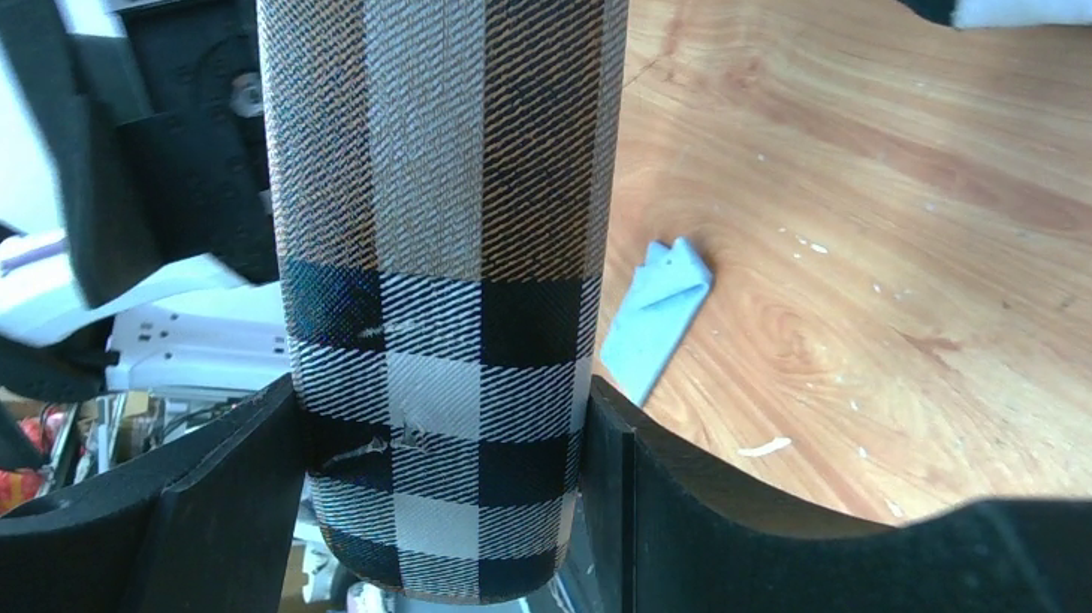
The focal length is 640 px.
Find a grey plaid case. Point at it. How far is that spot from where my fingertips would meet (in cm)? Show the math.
Where the fingertips would meet: pixel (443, 385), depth: about 14.9 cm
Grey plaid case: pixel (442, 51), depth: about 9.6 cm
Ahead = object depth - fingertip depth = 9.6 - 14.9 = -5.3 cm
Right of the fingertips: about 0.2 cm
Down from the fingertips: about -5.7 cm
Distance = sqrt(ahead^2 + right^2 + down^2) = sqrt((-5.3)^2 + 0.2^2 + (-5.7)^2) = 7.8 cm
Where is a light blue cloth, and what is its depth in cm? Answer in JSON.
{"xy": [672, 283], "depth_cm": 40.7}
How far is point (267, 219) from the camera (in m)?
0.234
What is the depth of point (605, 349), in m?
0.477
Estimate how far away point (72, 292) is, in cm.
41.3
